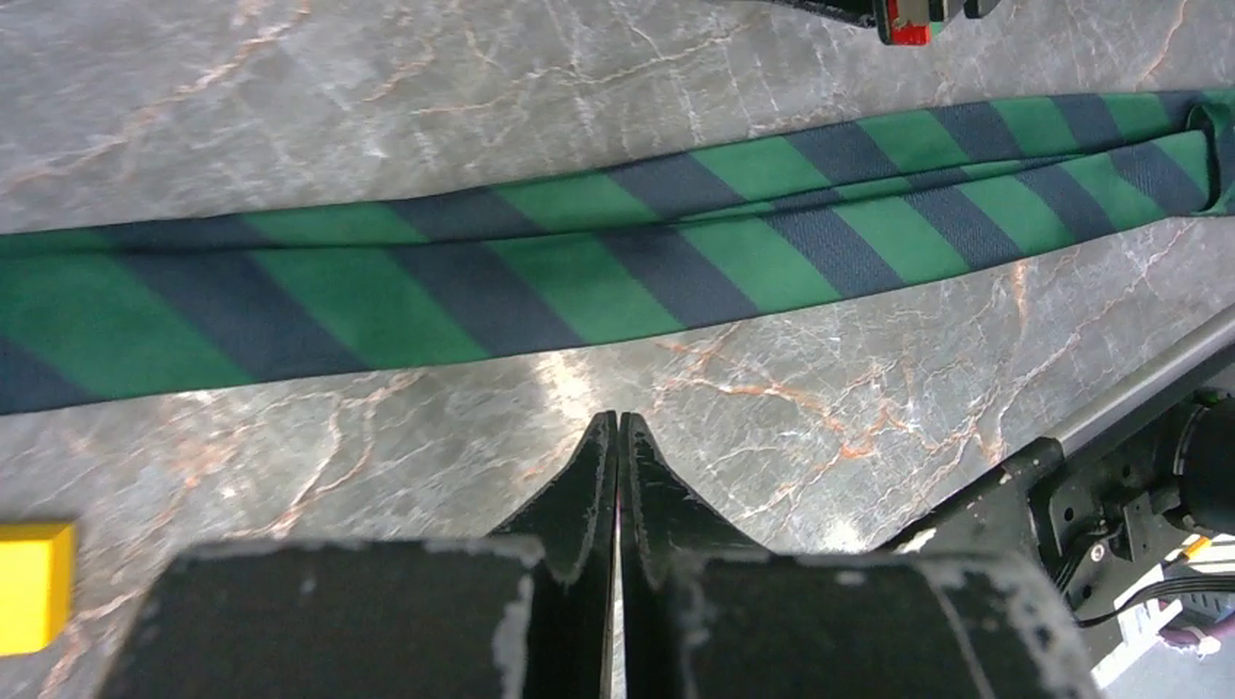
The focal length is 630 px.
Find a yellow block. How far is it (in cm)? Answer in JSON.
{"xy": [37, 545], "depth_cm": 13.7}
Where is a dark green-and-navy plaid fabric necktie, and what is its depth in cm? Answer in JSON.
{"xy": [723, 233], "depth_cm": 19.9}
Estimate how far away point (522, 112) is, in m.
0.180
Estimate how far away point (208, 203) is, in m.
0.154
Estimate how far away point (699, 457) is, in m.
0.210
